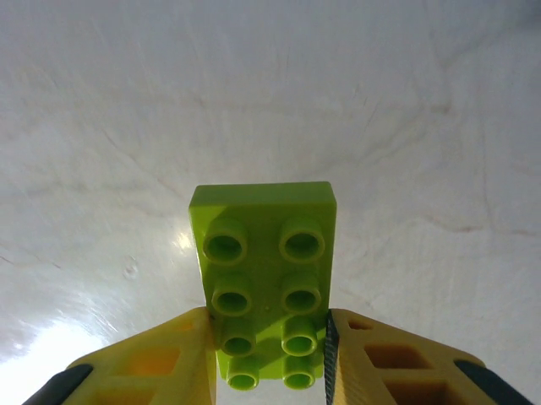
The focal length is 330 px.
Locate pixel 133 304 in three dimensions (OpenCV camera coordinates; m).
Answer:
(-0.071, 0.053, 0.175)

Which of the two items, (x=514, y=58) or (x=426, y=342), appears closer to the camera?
(x=426, y=342)

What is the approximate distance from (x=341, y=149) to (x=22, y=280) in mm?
177

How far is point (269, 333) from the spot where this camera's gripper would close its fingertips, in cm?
0.2

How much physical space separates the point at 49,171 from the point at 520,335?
0.240 meters

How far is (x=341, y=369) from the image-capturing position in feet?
0.224

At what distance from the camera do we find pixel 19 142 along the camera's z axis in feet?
0.480

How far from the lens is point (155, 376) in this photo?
2.32 inches

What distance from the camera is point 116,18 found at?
0.410 feet

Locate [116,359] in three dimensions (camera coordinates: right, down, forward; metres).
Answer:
(-0.030, 0.031, 0.065)

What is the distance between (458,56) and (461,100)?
1.6 cm

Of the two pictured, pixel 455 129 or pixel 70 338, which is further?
pixel 70 338

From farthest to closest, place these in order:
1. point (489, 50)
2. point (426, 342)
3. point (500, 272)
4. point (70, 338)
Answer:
point (70, 338)
point (500, 272)
point (489, 50)
point (426, 342)

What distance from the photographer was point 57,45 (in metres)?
0.130

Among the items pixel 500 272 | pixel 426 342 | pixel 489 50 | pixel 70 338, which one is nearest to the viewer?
pixel 426 342

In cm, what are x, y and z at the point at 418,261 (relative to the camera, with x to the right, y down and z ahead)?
(7.1, 2.7, 15.3)

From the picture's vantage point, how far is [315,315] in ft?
0.288

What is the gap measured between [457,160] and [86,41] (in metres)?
0.156

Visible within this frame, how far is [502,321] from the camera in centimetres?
16.2

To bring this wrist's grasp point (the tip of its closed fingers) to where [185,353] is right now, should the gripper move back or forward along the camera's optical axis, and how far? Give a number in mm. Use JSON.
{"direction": "back", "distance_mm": 26}

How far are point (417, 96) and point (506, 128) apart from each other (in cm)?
3.8

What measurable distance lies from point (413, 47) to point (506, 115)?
0.046 meters

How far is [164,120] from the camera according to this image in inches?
5.43

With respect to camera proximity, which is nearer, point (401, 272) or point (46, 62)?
point (46, 62)

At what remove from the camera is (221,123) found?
137 mm

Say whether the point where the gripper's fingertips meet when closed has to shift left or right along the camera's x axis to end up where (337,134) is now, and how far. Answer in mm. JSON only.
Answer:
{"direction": "right", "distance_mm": 27}

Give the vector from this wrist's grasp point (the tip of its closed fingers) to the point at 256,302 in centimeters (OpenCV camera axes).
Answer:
(-0.4, -0.9, -0.7)
